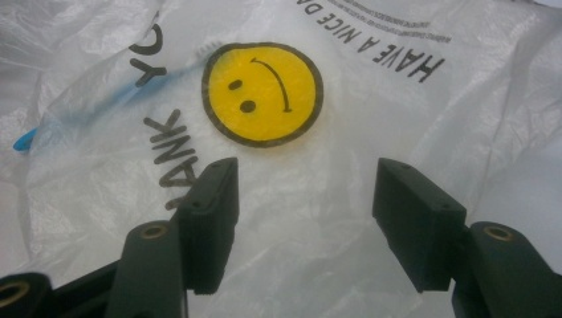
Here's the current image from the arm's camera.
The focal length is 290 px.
[request] Find the true width of the smiley located at column 263, row 93. Measure in cm. Roughly is fine.
[reply] 10
[request] Tell me the distance from the viewpoint to the toothbrush located at column 24, row 141. Measure in cm. Roughly is fine.
[reply] 23
[request] The toothbrush located at column 24, row 141 is how far from the smiley located at column 263, row 93? Measure in cm. Roughly is fine.
[reply] 19
